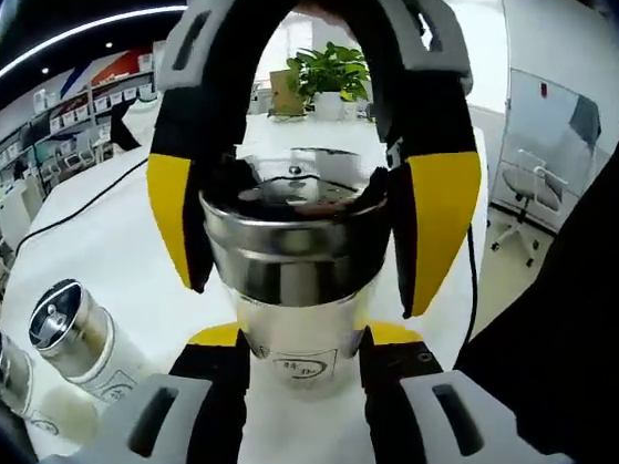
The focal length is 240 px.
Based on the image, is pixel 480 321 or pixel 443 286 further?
pixel 480 321

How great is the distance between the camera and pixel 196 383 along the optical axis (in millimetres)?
54

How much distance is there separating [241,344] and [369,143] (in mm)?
610

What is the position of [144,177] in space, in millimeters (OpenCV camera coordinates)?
(-382, -121, 431)

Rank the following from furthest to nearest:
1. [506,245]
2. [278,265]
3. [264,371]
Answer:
[506,245] → [264,371] → [278,265]

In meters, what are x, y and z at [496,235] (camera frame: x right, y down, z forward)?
(1.527, 0.047, 1.452)

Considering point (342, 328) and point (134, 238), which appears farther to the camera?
point (134, 238)

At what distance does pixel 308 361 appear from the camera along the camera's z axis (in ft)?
0.248

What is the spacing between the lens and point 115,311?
0.487ft

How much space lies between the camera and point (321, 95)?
0.863 m

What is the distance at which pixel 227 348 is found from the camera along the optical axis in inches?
3.14

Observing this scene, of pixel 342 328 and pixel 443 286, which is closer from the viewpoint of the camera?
pixel 342 328

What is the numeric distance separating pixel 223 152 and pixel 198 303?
5.65 inches

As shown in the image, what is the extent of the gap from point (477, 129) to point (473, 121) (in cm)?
50.4

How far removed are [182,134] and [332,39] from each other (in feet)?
10.364

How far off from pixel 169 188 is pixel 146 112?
126.5 cm

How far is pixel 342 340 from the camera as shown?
72mm

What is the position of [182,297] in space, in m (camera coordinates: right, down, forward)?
(-0.108, 0.057, 0.173)

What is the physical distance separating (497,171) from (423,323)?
7.344 ft

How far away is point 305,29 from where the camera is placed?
2287 millimetres

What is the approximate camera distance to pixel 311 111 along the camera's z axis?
1.106 meters

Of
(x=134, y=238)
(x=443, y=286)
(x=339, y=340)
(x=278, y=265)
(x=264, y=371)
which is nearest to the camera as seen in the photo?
(x=278, y=265)

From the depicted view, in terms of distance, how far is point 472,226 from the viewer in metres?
0.252
